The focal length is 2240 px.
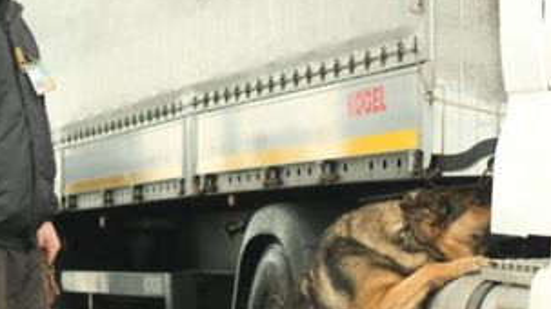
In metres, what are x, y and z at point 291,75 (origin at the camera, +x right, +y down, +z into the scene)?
(0.06, -0.31, 8.68)

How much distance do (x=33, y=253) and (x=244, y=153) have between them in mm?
2455

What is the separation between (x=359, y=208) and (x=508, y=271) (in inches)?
55.0

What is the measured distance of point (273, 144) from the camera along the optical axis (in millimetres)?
8885

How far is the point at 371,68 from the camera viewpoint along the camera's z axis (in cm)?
770

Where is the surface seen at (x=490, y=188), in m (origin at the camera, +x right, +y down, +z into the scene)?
(0.70, 0.11, 7.33)

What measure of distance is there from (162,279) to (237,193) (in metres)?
1.61

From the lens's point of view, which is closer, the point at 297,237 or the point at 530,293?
the point at 530,293

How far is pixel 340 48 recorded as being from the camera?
810 cm

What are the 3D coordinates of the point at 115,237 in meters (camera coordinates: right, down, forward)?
(-0.94, 0.48, 13.13)

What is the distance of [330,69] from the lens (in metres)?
8.23

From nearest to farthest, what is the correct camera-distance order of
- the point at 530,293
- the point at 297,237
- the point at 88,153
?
the point at 530,293
the point at 297,237
the point at 88,153

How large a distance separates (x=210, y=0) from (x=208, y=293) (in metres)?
1.80

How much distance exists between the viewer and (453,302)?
690cm

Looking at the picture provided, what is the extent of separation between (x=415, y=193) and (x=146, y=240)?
5.03 meters

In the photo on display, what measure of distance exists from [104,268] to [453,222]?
6080 mm

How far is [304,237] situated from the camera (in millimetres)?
8707

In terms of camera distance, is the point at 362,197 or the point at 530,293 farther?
the point at 362,197

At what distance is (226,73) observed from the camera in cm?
962

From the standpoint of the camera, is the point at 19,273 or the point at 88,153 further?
the point at 88,153

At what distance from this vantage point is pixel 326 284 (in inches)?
305

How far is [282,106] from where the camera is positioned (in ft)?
28.8

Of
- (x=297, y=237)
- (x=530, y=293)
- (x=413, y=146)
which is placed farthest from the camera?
(x=297, y=237)
